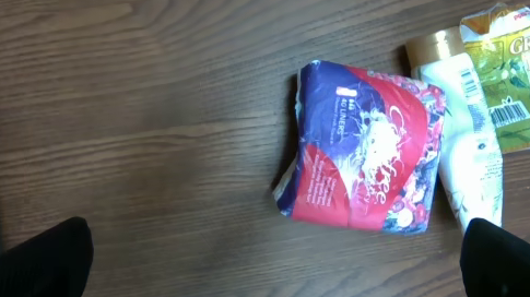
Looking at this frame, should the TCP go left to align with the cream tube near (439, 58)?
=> No.
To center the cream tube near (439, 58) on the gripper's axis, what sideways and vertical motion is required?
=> Right 152 mm, down 23 mm.
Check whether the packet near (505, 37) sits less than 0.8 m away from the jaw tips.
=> Yes.
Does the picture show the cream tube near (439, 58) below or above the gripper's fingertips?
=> Above.
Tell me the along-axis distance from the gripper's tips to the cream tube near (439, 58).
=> Around 236 mm.
